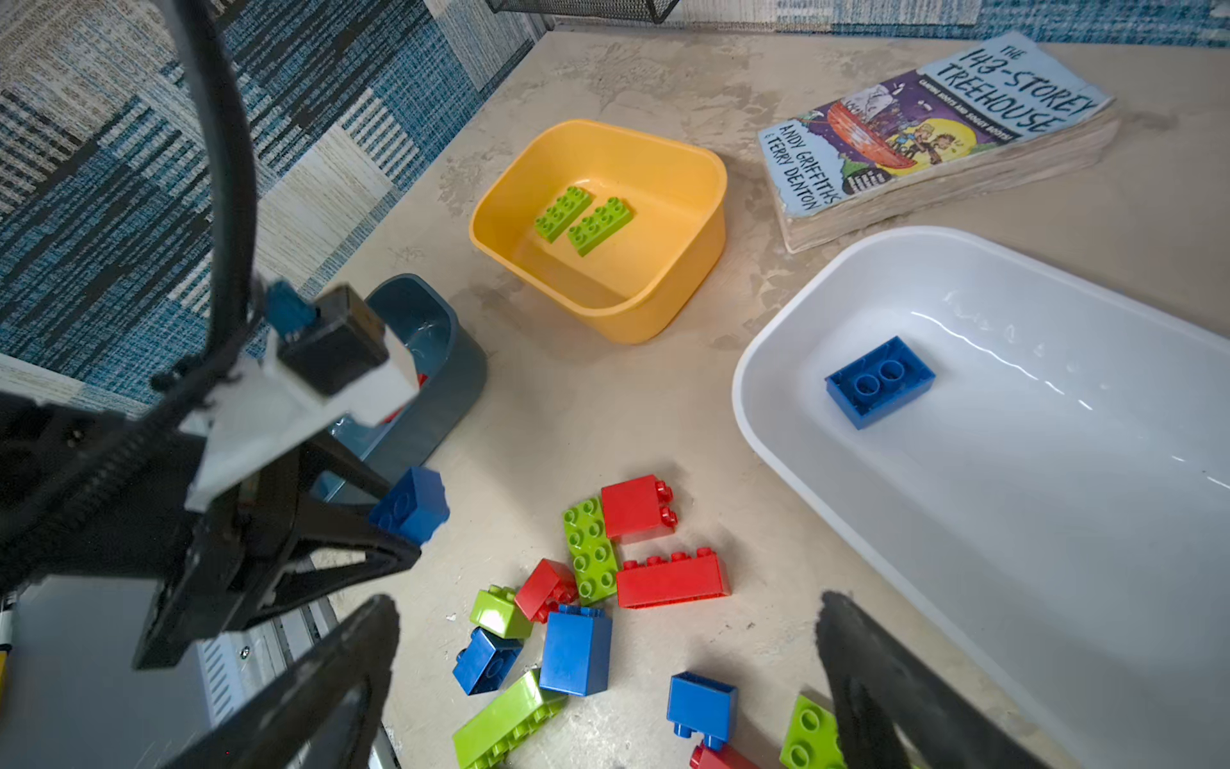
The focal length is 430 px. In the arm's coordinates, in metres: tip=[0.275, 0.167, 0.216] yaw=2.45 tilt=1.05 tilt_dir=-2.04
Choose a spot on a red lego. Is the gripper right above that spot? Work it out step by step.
Red lego: pixel (676, 580)
Spot straight below the gripper: (736, 652)
Gap right in the picture ≈ -0.025 m
Gap up in the picture ≈ 0.034 m
Picture right, in the arm's axes = (cos(yaw), sin(yaw)) = (cos(2.45), sin(2.45)) = (-0.770, 0.638)
Picture up, in the arm's axes = (-sin(yaw), cos(yaw)) = (-0.638, -0.770)
Move = gap right × picture right + gap up × picture up = -0.025 × (-0.770, 0.638) + 0.034 × (-0.638, -0.770) = (-0.002, -0.042) m
New position = tip + move = (0.275, 0.167) + (-0.002, -0.042) = (0.273, 0.125) m
Distance to move = √((-0.002)² + (-0.042)²) = 0.042 m
Lined up (within 0.02 m)? 0.042 ≥ 0.02, so no
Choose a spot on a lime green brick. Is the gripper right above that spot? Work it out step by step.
Lime green brick: pixel (596, 564)
Spot straight below the gripper: (736, 652)
Gap right in the picture ≈ -0.088 m
Gap up in the picture ≈ 0.049 m
Picture right, in the arm's axes = (cos(yaw), sin(yaw)) = (cos(2.45), sin(2.45)) = (-0.770, 0.638)
Picture up, in the arm's axes = (-sin(yaw), cos(yaw)) = (-0.638, -0.770)
Move = gap right × picture right + gap up × picture up = -0.088 × (-0.770, 0.638) + 0.049 × (-0.638, -0.770) = (0.036, -0.094) m
New position = tip + move = (0.275, 0.167) + (0.036, -0.094) = (0.311, 0.073) m
Distance to move = √(0.036² + (-0.094)²) = 0.101 m
Lined up (within 0.02 m)? 0.101 ≥ 0.02, so no
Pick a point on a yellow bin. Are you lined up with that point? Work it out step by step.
Yellow bin: pixel (587, 281)
Spot straight below the gripper: (736, 652)
Gap right in the picture ≈ -0.102 m
Gap up in the picture ≈ 0.302 m
Picture right, in the arm's axes = (cos(yaw), sin(yaw)) = (cos(2.45), sin(2.45)) = (-0.770, 0.638)
Picture up, in the arm's axes = (-sin(yaw), cos(yaw)) = (-0.638, -0.770)
Move = gap right × picture right + gap up × picture up = -0.102 × (-0.770, 0.638) + 0.302 × (-0.638, -0.770) = (-0.114, -0.298) m
New position = tip + move = (0.275, 0.167) + (-0.114, -0.298) = (0.161, -0.131) m
Distance to move = √((-0.114)² + (-0.298)²) = 0.319 m
Lined up (within 0.02 m)? 0.319 ≥ 0.02, so no
